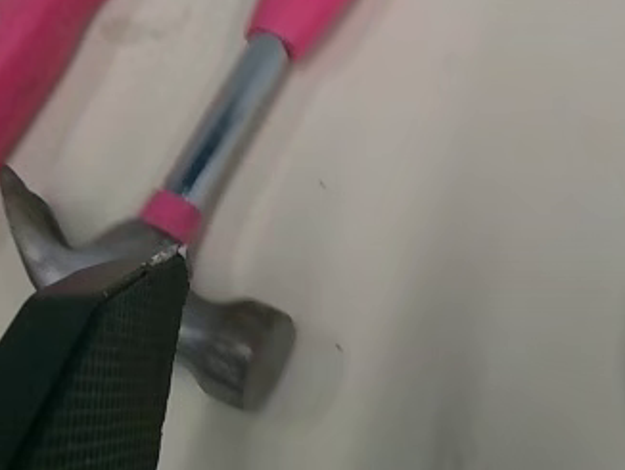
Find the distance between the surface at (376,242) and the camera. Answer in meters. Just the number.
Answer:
0.15
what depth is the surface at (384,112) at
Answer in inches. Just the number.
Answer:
7
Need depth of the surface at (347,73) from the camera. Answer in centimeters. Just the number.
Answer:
17
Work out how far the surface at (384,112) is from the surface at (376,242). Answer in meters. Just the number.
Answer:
0.03
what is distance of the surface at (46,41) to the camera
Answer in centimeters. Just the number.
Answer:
18
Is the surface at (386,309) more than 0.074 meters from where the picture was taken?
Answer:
yes
